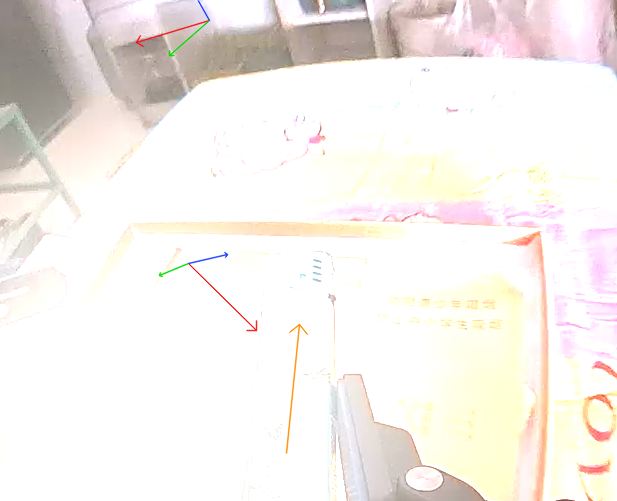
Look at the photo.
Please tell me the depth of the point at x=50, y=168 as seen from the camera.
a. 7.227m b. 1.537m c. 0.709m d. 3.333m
b

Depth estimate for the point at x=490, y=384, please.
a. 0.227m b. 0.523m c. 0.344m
a

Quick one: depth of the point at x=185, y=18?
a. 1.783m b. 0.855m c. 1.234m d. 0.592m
a

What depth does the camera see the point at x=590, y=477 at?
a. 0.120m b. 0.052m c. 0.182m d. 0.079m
c

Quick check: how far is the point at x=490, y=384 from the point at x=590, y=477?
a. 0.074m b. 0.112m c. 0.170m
a

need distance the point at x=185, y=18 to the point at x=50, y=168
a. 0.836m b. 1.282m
a

